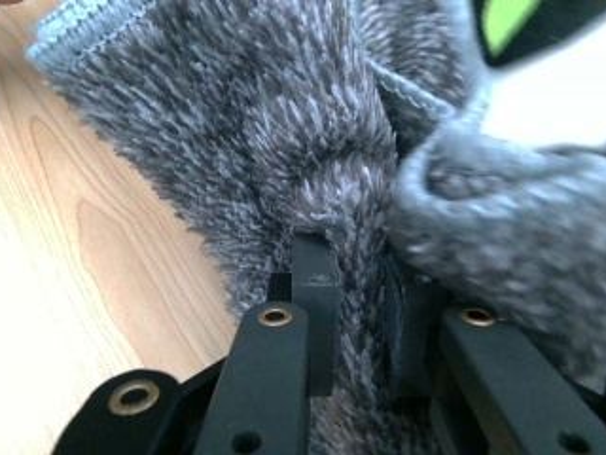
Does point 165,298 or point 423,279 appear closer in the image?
point 423,279

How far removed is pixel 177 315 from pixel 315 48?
0.131 meters

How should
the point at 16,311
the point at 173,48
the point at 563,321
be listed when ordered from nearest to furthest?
the point at 563,321 → the point at 173,48 → the point at 16,311

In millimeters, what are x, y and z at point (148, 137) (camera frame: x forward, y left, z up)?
(104, 38, 22)

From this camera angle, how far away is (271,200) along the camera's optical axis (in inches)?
3.99

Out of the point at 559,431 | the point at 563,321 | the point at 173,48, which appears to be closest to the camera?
the point at 559,431

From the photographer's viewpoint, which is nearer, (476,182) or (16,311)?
(476,182)

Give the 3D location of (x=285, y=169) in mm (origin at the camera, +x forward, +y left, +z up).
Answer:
(94, 4, 13)

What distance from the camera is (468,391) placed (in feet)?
0.196

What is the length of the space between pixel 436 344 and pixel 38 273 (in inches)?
7.06

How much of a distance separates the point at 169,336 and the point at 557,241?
153 millimetres

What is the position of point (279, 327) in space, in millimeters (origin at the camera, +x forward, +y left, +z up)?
(68, 4, -16)

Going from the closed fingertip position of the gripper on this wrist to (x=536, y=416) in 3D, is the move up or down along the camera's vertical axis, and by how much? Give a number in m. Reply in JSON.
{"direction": "down", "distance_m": 0.017}

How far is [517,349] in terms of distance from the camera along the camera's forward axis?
6.2cm

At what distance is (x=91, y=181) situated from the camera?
0.202m

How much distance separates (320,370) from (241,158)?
5.6cm

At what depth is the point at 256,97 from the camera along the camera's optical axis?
0.310 feet

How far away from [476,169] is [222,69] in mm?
60

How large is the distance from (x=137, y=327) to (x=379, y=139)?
0.137m

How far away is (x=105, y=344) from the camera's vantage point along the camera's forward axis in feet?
0.571

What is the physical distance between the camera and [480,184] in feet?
0.241

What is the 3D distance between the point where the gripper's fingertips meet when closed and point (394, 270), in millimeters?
31

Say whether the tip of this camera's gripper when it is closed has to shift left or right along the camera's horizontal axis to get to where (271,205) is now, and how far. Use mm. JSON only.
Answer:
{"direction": "left", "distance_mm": 20}

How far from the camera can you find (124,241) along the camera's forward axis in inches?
7.51

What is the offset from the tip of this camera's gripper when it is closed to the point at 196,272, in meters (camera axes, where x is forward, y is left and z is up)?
(0.073, 0.060, -0.013)

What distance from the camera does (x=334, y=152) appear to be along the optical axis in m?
0.090

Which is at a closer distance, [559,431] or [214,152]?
[559,431]
